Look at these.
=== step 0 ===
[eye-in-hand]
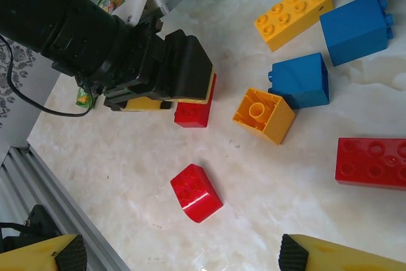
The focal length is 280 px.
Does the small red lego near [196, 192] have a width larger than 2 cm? Yes.
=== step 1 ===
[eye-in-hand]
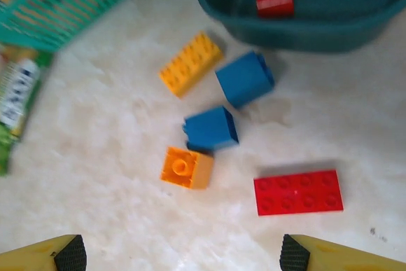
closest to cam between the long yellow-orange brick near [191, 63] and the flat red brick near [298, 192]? The flat red brick.
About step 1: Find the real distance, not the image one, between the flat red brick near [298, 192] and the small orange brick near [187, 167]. 9.2 cm.
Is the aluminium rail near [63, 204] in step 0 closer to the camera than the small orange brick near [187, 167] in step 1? No.
